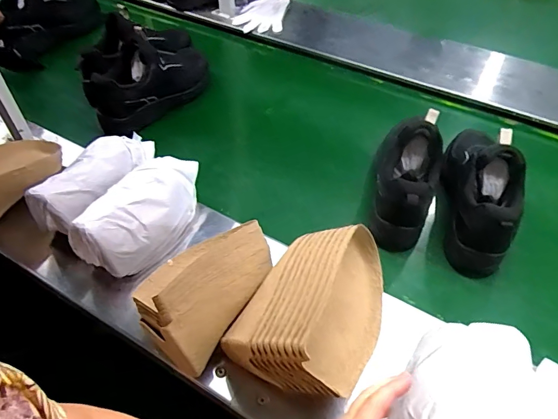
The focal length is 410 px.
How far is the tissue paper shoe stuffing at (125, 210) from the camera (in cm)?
60.9
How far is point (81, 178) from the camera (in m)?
0.60
